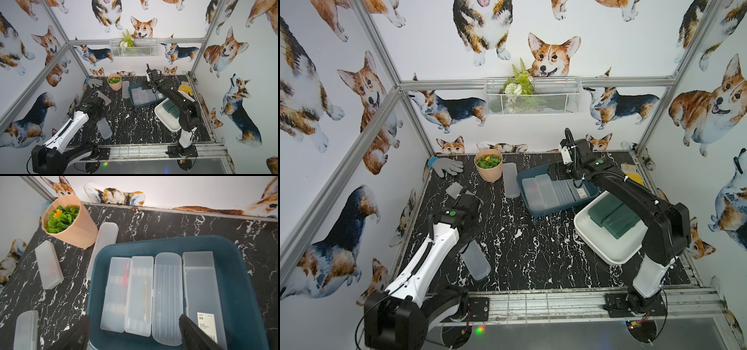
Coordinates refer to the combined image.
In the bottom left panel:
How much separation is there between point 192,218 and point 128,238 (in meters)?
0.226

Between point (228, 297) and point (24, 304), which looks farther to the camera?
point (24, 304)

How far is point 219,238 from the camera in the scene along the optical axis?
0.222 m

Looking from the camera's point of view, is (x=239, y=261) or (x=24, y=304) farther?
(x=24, y=304)

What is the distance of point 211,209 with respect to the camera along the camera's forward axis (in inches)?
12.94

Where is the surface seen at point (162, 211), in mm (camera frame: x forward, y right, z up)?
(358, 102, 179)

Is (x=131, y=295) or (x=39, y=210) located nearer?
(x=131, y=295)

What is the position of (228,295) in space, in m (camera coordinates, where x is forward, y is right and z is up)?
(0.222, 0.213, -0.067)

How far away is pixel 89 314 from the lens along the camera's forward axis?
23.9 centimetres

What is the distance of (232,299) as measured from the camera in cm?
21.3

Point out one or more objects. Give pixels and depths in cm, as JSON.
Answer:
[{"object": "pot", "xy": [78, 229], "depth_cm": 28.4}, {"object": "dark blue storage box", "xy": [234, 266], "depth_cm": 21.0}]

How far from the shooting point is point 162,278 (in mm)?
265

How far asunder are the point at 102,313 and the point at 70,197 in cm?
34.6

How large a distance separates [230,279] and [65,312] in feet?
1.575

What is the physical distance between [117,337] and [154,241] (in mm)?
251

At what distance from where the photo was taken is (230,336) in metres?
0.211

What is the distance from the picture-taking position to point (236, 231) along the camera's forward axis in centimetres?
28.6

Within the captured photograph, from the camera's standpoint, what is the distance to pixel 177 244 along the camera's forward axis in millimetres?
253
